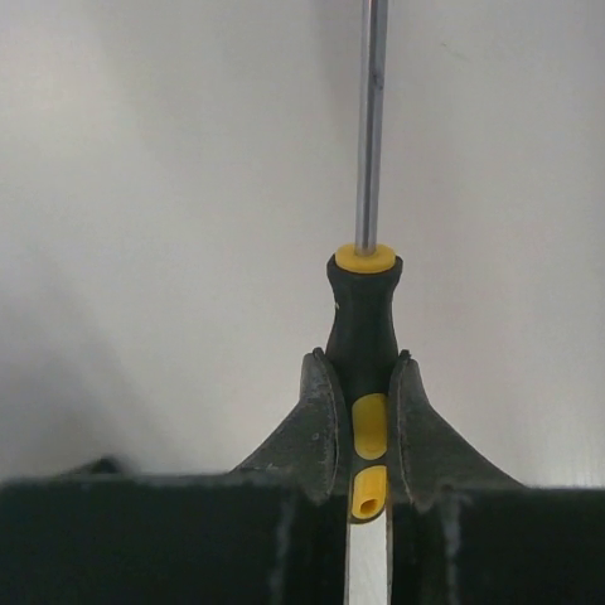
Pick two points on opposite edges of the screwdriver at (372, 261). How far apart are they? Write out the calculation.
Physical size ≈ 1.6 cm
Opposite edges: (329, 260), (401, 262)
Size in pixels = √((401 - 329)² + (262 - 260)²) = 72 px
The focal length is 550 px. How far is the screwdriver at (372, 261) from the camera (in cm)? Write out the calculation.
Depth = focal length × physical size / size in pixels = 550 × 1.6 / 72 = 12.2 cm
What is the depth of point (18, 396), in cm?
26.8
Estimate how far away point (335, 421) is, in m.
0.097
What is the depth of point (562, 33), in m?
0.194
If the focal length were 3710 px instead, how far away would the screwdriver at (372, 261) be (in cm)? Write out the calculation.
Depth = focal length × physical size / size in pixels = 3710 × 1.6 / 72 = 82.4 cm
